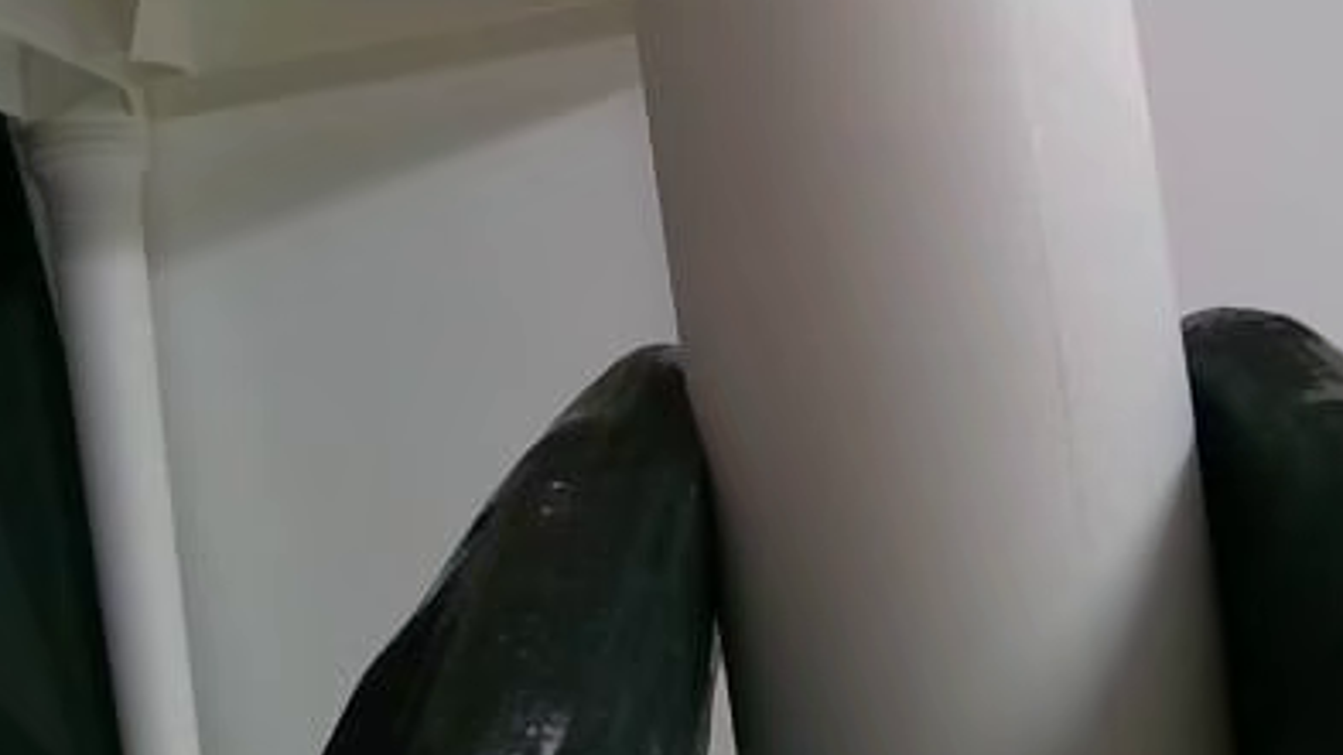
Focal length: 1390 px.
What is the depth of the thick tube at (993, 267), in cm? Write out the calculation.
True size ~ 2.9 cm
Opposite edges: (680, 311), (1164, 243)
Size in the image = sqrt((1164 - 680)**2 + (311 - 243)**2) = 489 px
Depth = focal length * true size / size in the image = 1390 * 2.9 / 489 = 8.2 cm
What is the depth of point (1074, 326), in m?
0.08
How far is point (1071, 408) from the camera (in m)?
0.07
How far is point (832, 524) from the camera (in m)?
0.08
